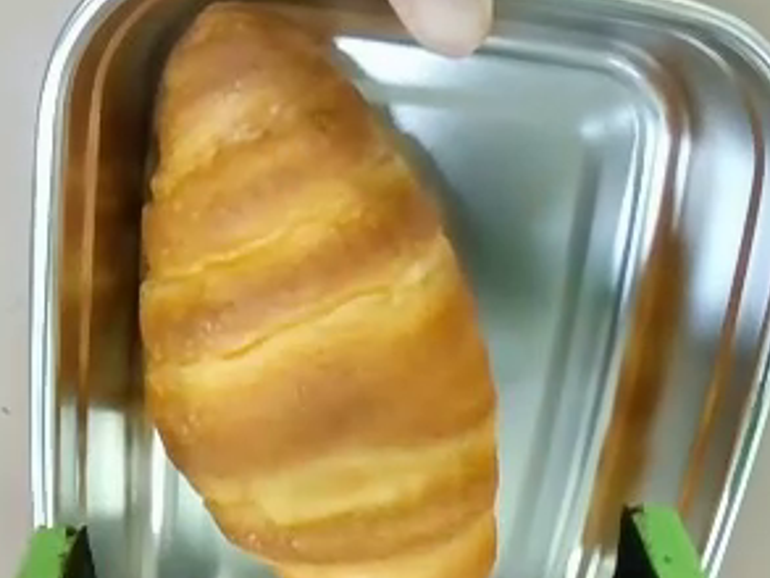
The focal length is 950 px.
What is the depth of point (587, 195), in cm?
20.2
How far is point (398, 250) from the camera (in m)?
0.17
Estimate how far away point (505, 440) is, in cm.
22.0
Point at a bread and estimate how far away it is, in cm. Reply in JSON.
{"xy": [316, 353], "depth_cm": 16.4}
